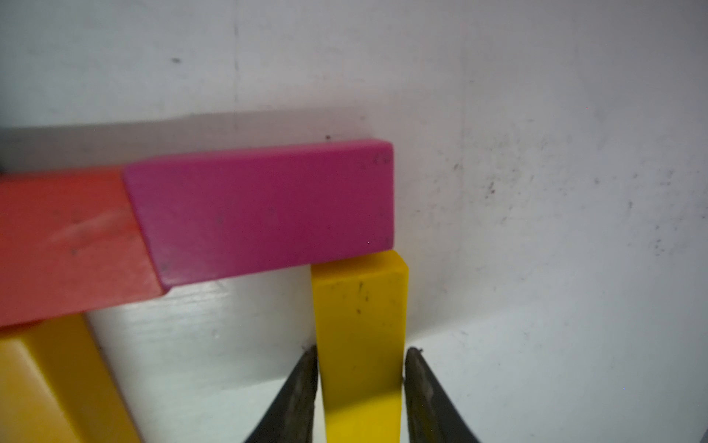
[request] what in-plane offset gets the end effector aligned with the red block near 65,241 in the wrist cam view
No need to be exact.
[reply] Left 5 centimetres; up 7 centimetres
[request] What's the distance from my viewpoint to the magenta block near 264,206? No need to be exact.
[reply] 5 centimetres
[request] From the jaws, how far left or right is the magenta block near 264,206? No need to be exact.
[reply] Left 2 centimetres
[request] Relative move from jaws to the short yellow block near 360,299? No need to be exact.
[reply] Right 0 centimetres; up 4 centimetres; back 1 centimetre
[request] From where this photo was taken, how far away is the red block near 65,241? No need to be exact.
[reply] 4 centimetres
